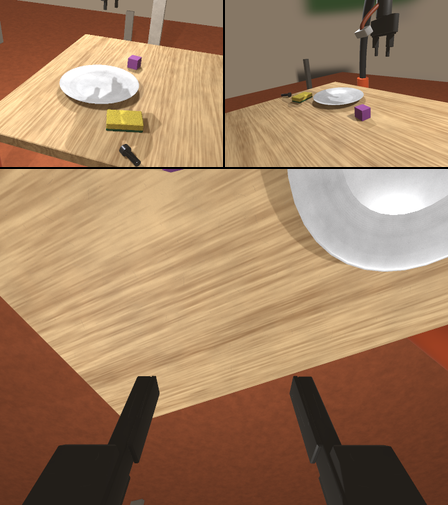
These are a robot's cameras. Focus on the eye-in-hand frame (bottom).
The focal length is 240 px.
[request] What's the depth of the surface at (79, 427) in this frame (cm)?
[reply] 182.3
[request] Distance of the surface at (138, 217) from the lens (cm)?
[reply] 24.7
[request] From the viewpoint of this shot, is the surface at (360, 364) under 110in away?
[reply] Yes.
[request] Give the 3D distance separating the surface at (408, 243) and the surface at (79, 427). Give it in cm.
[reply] 219.7
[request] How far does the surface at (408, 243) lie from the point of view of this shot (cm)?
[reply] 25.2
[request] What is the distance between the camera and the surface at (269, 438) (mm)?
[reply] 1926
